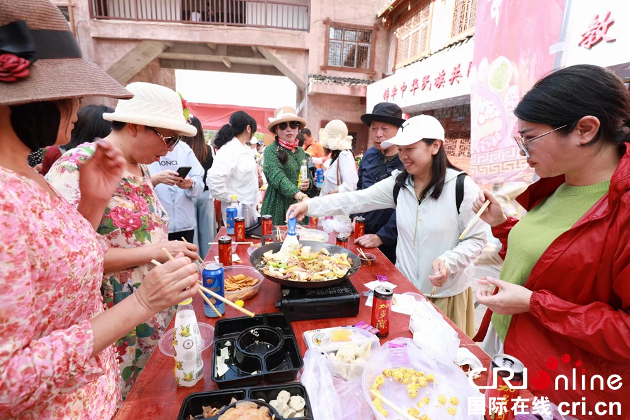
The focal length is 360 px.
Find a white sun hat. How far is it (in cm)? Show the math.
Location: (152, 109)
Edge pixels: (118, 101), (196, 128)
Size in pixels = sqrt((196 - 118)^2 + (128 - 101)^2) = 83 px
Physical size ≈ 26.4 cm
Distance from the camera = focal length * physical size / size in pixels = 360 * 26.4 / 83 = 114.5 cm
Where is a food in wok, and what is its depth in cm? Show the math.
Location: (306, 264)
Edge pixels: (263, 264), (351, 266)
Size in pixels = sqrt((351 - 263)^2 + (266 - 264)^2) = 88 px
Physical size ≈ 30.5 cm
Distance from the camera = focal length * physical size / size in pixels = 360 * 30.5 / 88 = 124.8 cm
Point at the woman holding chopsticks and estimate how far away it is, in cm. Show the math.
Location: (423, 217)
Edge pixels: (385, 141), (474, 332)
Size in pixels = sqrt((474 - 385)^2 + (332 - 141)^2) = 211 px
Physical size ≈ 83.2 cm
Distance from the camera = focal length * physical size / size in pixels = 360 * 83.2 / 211 = 142.0 cm
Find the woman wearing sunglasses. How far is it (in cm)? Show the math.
Location: (135, 208)
Edge pixels: (125, 395), (137, 82)
Size in pixels = sqrt((137 - 125)^2 + (395 - 82)^2) = 313 px
Physical size ≈ 100.8 cm
Distance from the camera = focal length * physical size / size in pixels = 360 * 100.8 / 313 = 115.9 cm
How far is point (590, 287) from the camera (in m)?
0.903
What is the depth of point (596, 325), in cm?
84.3
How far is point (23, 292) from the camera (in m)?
0.619
